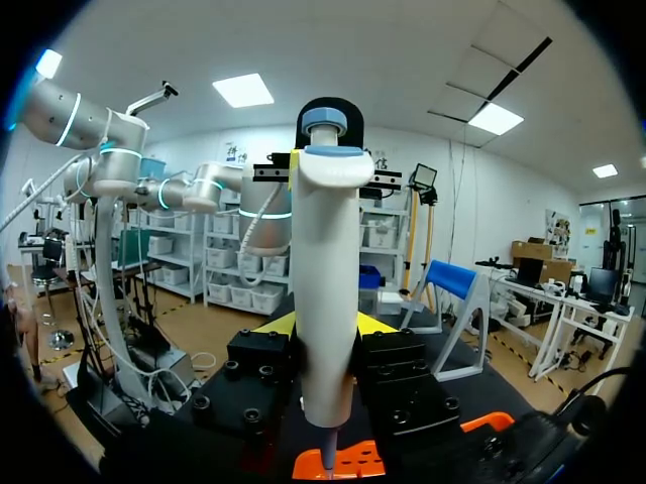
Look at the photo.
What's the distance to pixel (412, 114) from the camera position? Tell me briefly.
In camera coordinates, pixel (412, 114) has a depth of 2.20 m.
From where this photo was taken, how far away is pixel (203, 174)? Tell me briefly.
Looking through the camera, pixel (203, 174) is about 0.66 m away.
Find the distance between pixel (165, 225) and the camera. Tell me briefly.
The distance between the lens and pixel (165, 225) is 2.51 m.
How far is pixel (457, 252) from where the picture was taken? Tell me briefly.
Seen from the camera, pixel (457, 252) lies at a depth of 2.62 m.
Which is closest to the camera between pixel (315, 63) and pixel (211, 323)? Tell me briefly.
Of pixel (211, 323) and pixel (315, 63), the one nearer the lens is pixel (315, 63).
